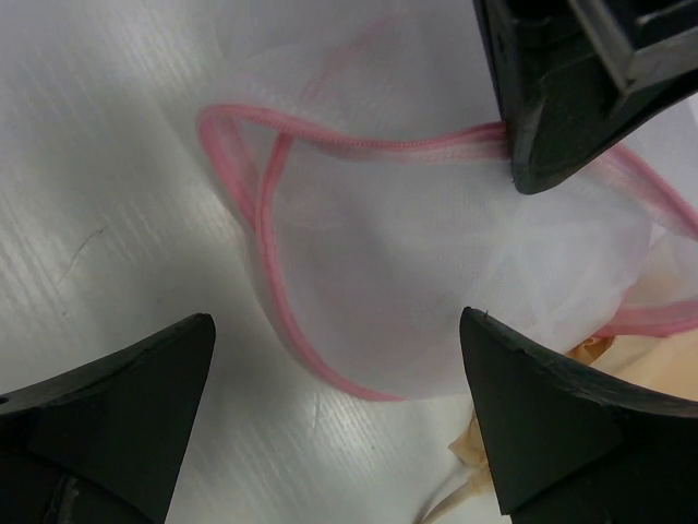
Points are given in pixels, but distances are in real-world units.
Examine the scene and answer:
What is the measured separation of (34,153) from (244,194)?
6.9cm

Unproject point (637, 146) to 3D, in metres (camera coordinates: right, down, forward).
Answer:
(0.151, -0.062, 0.225)

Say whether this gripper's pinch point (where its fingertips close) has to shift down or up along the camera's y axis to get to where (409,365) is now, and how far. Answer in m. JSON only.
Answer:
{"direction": "down", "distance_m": 0.023}

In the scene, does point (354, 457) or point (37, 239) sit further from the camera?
point (354, 457)

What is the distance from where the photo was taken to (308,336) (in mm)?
173

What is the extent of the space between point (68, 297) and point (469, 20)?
0.642ft

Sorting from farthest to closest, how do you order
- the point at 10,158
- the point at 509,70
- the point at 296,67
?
the point at 296,67
the point at 10,158
the point at 509,70

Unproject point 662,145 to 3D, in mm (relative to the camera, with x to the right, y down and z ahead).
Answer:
(169, -65, 231)

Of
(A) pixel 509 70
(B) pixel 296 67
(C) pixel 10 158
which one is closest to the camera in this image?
(A) pixel 509 70

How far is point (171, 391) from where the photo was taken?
0.374 ft

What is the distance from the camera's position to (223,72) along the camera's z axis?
15.9cm

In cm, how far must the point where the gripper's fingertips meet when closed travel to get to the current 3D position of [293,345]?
3.0

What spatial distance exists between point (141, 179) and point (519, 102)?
0.127 metres

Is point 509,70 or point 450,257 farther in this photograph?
point 450,257

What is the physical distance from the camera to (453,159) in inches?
6.74

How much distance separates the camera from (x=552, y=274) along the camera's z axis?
17.7 centimetres

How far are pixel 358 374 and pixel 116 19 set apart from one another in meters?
0.158

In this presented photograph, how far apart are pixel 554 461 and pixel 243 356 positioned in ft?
0.378

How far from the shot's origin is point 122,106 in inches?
5.86

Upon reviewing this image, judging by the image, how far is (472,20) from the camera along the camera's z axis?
190 millimetres

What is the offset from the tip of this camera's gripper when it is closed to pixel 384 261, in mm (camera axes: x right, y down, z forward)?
(18, -21, 23)

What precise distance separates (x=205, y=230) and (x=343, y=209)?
2.07 inches

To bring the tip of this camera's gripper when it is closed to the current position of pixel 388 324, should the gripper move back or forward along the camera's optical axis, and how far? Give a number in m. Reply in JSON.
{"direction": "forward", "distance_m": 0.028}

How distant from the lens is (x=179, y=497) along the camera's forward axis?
15.8cm

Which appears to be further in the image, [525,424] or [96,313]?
[96,313]

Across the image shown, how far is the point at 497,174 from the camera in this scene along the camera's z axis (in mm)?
173

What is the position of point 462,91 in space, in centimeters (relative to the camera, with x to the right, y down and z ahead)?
(4.9, -7.6, 18.7)
